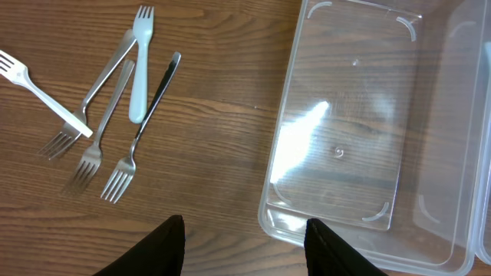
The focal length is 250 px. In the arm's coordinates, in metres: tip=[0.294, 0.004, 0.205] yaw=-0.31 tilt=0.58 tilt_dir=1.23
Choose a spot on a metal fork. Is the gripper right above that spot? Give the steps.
Metal fork: at (123, 173)
Where the gripper would land: (241, 187)
Gap right in the image ≈ -0.146 m
Gap up in the image ≈ 0.015 m
Image right, in the arm's axes = (cos(yaw), sin(yaw)) = (cos(-0.31), sin(-0.31)) = (0.952, -0.305)
Image up, in the arm's axes = (-sin(yaw), cos(yaw)) = (0.305, 0.952)
Move = gap right · image right + gap up · image up = -0.146 · (0.952, -0.305) + 0.015 · (0.305, 0.952) = (-0.134, 0.059) m
Target = tip + move = (0.294, 0.004) + (-0.134, 0.059) = (0.160, 0.063) m
Distance to move = √((-0.134)² + 0.059²) = 0.146 m
Lined up (within 0.02 m)? 0.146 ≥ 0.02, so no
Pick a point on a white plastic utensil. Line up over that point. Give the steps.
White plastic utensil: at (12, 68)
Where the gripper would land: (241, 187)
Gap right in the image ≈ -0.293 m
Gap up in the image ≈ 0.147 m
Image right, in the arm's axes = (cos(yaw), sin(yaw)) = (cos(-0.31), sin(-0.31)) = (0.952, -0.305)
Image up, in the arm's axes = (-sin(yaw), cos(yaw)) = (0.305, 0.952)
Move = gap right · image right + gap up · image up = -0.293 · (0.952, -0.305) + 0.147 · (0.305, 0.952) = (-0.234, 0.229) m
Target = tip + move = (0.294, 0.004) + (-0.234, 0.229) = (0.060, 0.233) m
Distance to move = √((-0.234)² + 0.229²) = 0.327 m
Already lined up (within 0.02 m)? 0.327 ≥ 0.02, so no
